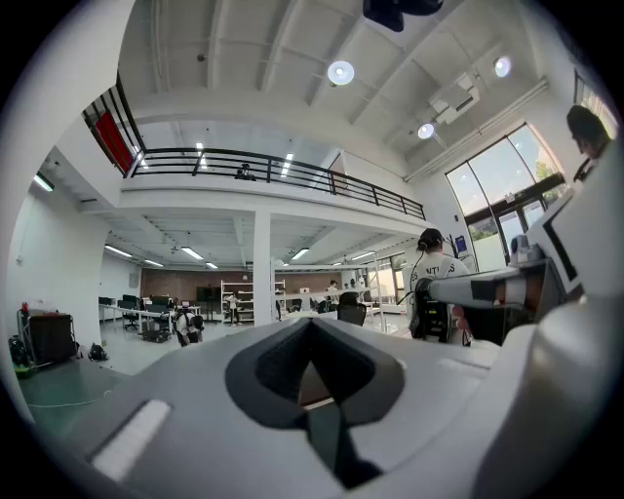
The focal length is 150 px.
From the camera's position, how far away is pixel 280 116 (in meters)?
2.804

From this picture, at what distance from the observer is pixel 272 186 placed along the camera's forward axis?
2004 mm

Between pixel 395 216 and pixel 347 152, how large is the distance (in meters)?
2.305

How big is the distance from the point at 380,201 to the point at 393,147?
2.977 m

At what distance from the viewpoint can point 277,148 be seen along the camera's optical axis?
4621 mm

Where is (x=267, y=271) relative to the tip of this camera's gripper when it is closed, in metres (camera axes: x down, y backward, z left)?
(0.212, -1.670, 0.522)

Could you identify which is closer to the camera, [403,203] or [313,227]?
[313,227]

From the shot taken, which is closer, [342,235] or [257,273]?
[257,273]

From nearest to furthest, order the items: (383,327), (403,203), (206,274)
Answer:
(383,327)
(403,203)
(206,274)

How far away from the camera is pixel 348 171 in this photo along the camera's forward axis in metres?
3.487

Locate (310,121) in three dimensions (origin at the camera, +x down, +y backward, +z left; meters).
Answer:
(-3.392, -3.147, -0.038)

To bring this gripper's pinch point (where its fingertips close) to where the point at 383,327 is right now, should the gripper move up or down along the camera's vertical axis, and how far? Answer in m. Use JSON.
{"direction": "down", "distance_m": 1.345}

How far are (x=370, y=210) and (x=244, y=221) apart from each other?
2462mm

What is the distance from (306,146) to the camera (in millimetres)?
4460

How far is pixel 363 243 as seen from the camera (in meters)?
4.658

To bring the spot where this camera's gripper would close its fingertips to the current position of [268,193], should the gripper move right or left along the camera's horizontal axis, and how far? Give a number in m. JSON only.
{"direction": "left", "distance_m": 0.583}

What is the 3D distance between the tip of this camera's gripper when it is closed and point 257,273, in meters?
1.754

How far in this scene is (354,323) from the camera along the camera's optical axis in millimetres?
1557

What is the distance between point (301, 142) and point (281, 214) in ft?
12.455

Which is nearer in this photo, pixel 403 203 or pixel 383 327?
pixel 383 327

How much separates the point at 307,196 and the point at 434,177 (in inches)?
201.29

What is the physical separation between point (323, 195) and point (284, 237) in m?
1.724

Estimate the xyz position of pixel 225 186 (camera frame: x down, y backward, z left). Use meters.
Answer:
(-0.855, -1.739, 1.119)

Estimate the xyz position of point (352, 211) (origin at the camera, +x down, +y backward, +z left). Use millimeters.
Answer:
(-701, -2594, -793)

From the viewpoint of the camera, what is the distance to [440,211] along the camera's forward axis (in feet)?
12.736

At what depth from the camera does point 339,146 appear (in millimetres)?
3468

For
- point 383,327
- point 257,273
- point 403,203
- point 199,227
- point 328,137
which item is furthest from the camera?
point 403,203
